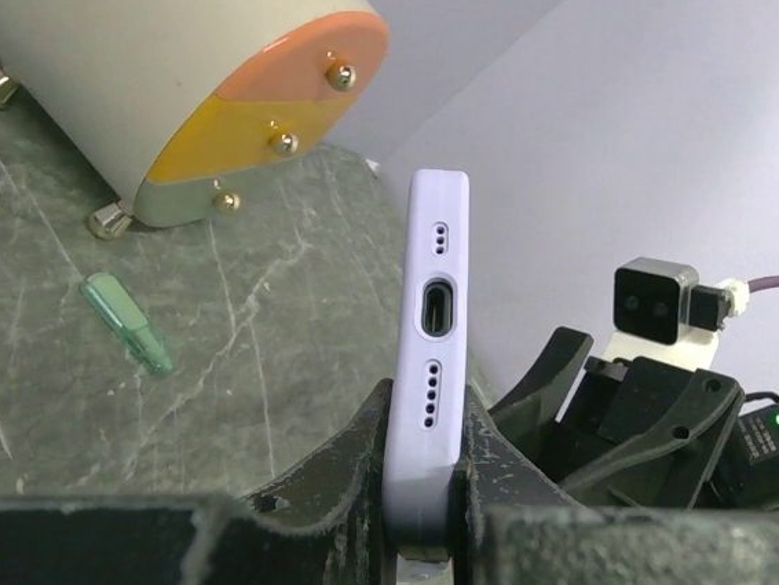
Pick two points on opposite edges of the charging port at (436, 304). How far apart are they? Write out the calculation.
Actual span ≈ 1.1 cm
Edge pixels: (436, 280), (436, 336)
Span in the image = 336 − 280 = 56 px
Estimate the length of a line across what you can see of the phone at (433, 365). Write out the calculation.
Actual span ≈ 1.2 cm
Edge pixels: (397, 362), (466, 369)
Span in the image = √((466 − 397)² + (369 − 362)²) = 69 px
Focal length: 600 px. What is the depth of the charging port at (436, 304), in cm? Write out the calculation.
Depth = focal length × actual span / span in the image = 600 × 1.1 / 56 = 11.8 cm
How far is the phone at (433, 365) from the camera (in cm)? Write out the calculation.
Depth = focal length × actual span / span in the image = 600 × 1.2 / 69 = 10.4 cm
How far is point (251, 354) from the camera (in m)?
0.516
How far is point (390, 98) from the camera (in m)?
0.852
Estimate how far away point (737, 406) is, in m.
0.279
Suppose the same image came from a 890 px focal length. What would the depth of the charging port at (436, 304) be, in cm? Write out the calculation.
Depth = focal length × actual span / span in the image = 890 × 1.1 / 56 = 17.5 cm
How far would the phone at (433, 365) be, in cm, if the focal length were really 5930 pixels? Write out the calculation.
Depth = focal length × actual span / span in the image = 5930 × 1.2 / 69 = 103.1 cm
